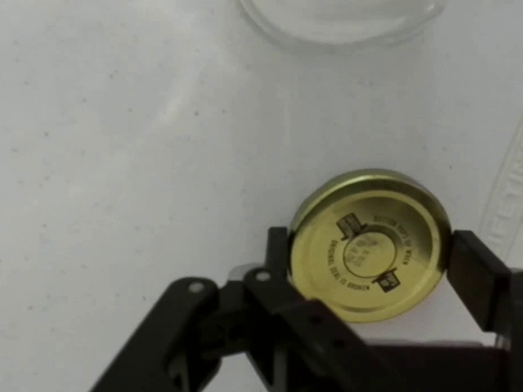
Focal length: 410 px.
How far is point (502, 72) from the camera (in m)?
0.18
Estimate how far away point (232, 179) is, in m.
0.17
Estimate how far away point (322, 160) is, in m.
0.17
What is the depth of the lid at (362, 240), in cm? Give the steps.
True size ~ 6.7 cm
Edges: (303, 203), (435, 286)
Size in pixels = sqrt((435 - 303)**2 + (286 - 203)**2) = 156 px
Depth = focal length * true size / size in pixels = 410 * 6.7 / 156 = 17.6 cm
